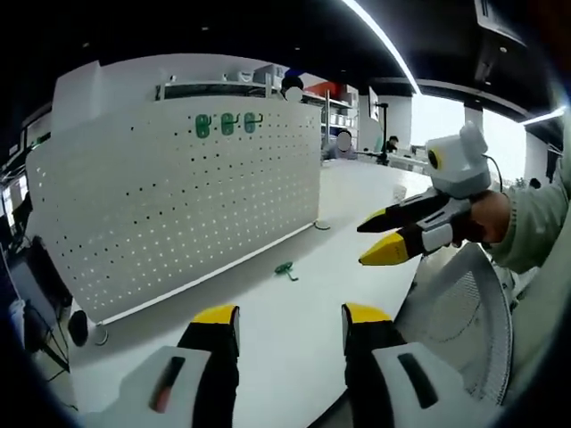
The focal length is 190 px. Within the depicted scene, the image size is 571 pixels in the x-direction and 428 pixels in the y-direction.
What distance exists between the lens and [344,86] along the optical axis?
3.92 m

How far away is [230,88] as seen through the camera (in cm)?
222.3

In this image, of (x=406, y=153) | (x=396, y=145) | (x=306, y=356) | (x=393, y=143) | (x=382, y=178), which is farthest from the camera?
(x=396, y=145)

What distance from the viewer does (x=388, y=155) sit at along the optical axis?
3116mm

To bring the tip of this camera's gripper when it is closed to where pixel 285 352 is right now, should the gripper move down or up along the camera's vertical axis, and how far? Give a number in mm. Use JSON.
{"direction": "down", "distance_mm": 155}

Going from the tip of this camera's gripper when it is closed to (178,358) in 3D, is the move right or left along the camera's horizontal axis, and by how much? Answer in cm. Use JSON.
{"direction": "left", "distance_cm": 3.8}

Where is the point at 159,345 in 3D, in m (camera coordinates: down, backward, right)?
(0.221, -0.212, -0.223)

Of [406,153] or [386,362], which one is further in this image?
[406,153]

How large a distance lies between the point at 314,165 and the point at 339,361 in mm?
486

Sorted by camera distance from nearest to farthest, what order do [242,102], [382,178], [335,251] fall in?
[242,102] → [335,251] → [382,178]

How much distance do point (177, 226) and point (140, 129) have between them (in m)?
0.19

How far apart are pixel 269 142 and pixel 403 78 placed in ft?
17.60

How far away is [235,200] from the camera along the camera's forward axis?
38.3 cm

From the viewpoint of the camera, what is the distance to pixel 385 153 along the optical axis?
1946 mm

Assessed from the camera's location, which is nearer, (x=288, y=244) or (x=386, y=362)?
(x=386, y=362)

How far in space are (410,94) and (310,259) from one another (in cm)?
602.9

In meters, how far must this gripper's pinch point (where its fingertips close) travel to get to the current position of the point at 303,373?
0.19

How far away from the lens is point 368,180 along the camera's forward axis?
116.5 centimetres

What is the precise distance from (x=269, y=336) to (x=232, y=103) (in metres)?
0.42

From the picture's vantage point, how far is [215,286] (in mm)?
364

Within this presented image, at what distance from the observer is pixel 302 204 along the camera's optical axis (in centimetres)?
54.7

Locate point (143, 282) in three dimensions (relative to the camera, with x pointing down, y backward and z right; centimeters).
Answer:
(12.5, -27.2, -28.3)

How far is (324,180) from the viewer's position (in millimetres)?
1134

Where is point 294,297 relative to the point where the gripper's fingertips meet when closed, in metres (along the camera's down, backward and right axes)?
(0.102, -0.218, 0.015)

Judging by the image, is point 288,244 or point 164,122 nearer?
point 164,122

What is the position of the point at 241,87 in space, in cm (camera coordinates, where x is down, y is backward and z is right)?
(-194.0, -226.9, -70.0)

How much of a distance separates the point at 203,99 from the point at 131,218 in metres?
0.24
